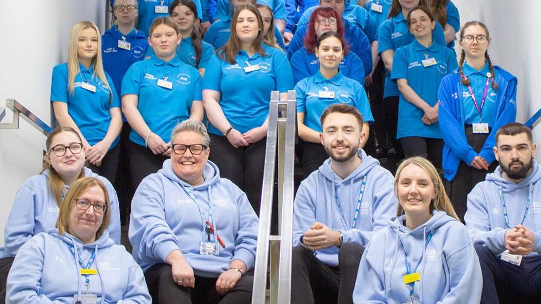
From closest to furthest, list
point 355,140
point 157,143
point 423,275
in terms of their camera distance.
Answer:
point 423,275 → point 355,140 → point 157,143

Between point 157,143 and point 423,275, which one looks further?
point 157,143

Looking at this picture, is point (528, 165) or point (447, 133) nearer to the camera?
point (528, 165)

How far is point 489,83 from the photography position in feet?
17.5

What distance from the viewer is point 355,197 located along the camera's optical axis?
4228 millimetres

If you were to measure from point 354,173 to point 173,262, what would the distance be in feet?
3.31

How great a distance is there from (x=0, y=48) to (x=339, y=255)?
213 cm

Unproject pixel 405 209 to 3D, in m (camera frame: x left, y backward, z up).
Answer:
(-0.57, -3.69, -0.24)

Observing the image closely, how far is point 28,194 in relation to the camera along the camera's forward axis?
4071 mm

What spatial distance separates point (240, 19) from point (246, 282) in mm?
2155

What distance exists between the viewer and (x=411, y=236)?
3.69 meters

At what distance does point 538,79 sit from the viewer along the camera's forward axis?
5299 millimetres

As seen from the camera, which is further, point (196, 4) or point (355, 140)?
point (196, 4)

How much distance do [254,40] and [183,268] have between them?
6.98 feet

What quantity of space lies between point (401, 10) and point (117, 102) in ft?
7.59

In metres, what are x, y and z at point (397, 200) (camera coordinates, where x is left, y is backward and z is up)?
(-0.59, -4.07, -0.23)

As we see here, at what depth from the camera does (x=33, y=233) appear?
402cm

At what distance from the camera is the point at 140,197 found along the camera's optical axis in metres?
4.17

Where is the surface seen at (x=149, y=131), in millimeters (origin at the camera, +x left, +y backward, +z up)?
(710, -5137, 123)

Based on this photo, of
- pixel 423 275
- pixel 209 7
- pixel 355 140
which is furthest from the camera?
pixel 209 7

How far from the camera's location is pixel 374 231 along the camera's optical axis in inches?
153

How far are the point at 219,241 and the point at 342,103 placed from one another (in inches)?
48.6

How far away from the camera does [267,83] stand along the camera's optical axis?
17.6 ft
